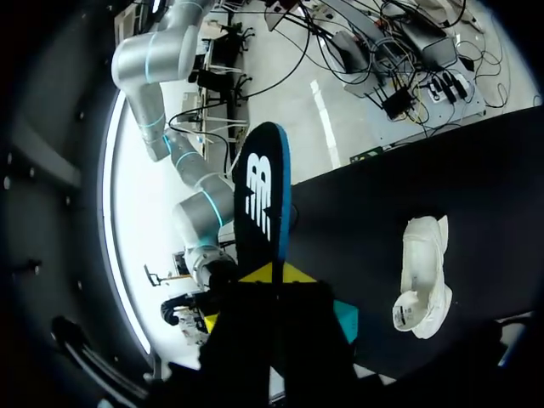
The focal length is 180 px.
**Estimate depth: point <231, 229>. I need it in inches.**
126.7

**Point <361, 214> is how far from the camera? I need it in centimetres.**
41.5

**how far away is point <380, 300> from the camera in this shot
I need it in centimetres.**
35.8

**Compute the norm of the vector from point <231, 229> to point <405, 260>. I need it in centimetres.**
318.3

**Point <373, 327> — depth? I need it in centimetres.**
36.3

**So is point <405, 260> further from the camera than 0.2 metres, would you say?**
yes

